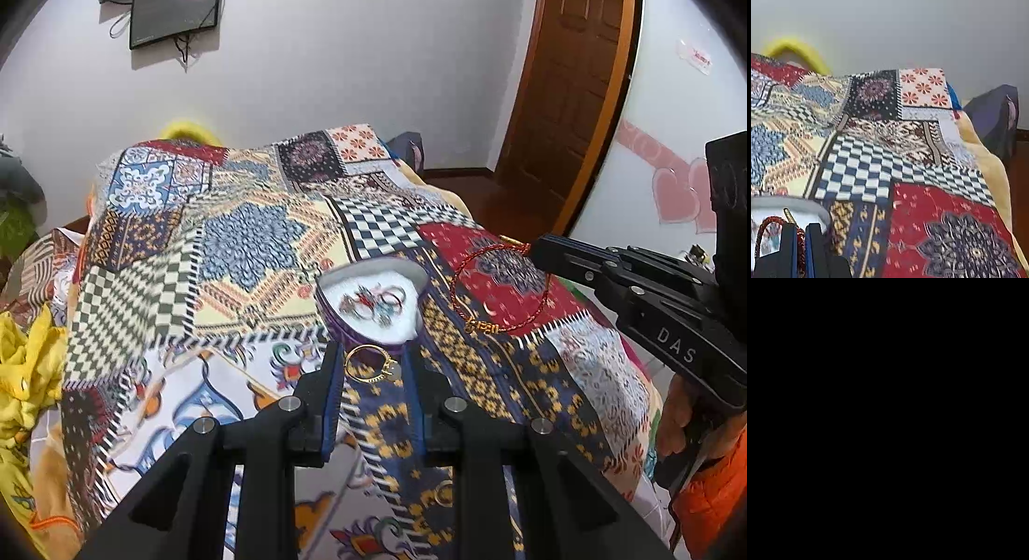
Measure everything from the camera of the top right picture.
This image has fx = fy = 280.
Prompt: Depth of the blanket near (x=941, y=249) from the viewer? Roughly is fine. Spell it out.
Response: twenty-six centimetres

Prompt: Depth of pixel (x=762, y=271) from the viewer? Roughly is fine. Spell it out.
Response: eight centimetres

Prompt: distance camera pixel (x=957, y=19)
Roughly is fine. Spell it out.
Response: one hundred thirty-five centimetres

Prompt: How far back from the lens is pixel (x=968, y=72)? Roughly is fine. Spell it out.
Response: one hundred fifty centimetres

Prompt: What's the camera's distance to pixel (x=890, y=50)? Roughly is fine. Spell it out.
Response: one hundred forty-one centimetres

Prompt: Please tell me whether pixel (x=787, y=55) or pixel (x=964, y=203) is farther from the camera.
Response: pixel (x=787, y=55)

Prompt: Depth of pixel (x=899, y=174) from the viewer? Roughly is fine. Spell it out.
Response: thirty-seven centimetres

